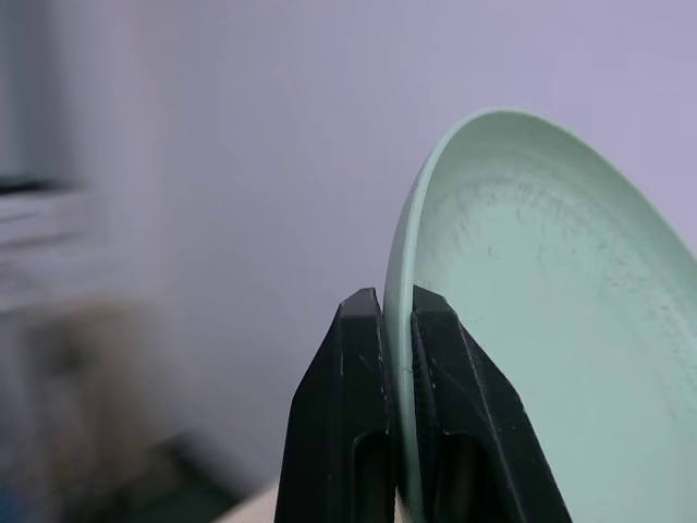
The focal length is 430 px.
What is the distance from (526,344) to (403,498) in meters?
0.093

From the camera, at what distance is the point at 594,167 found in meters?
0.174

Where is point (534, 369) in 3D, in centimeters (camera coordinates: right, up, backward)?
(6.2, -3.6, -14.3)

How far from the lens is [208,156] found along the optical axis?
0.873 m

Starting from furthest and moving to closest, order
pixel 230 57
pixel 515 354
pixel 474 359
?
1. pixel 230 57
2. pixel 515 354
3. pixel 474 359

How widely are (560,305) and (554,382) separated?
0.104 ft

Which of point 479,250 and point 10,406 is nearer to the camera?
point 479,250

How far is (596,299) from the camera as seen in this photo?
0.179 meters

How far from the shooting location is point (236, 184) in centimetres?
85.1

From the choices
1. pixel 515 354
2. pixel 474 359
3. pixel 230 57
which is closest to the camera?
pixel 474 359

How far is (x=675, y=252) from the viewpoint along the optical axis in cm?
18.6

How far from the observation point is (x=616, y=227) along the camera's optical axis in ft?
0.611

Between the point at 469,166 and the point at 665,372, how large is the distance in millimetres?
131

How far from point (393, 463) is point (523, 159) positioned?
134 mm

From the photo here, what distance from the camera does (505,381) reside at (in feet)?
0.220

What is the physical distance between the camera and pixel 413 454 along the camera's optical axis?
0.068 metres

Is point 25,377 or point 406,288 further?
point 25,377

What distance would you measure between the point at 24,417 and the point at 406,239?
1153 millimetres

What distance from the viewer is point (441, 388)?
0.064m

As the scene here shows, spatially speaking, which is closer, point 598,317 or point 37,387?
point 598,317

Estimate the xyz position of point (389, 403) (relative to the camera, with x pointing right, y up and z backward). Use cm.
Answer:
(0.6, -2.1, -6.3)

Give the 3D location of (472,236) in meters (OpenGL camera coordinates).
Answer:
(0.040, 0.009, -0.140)
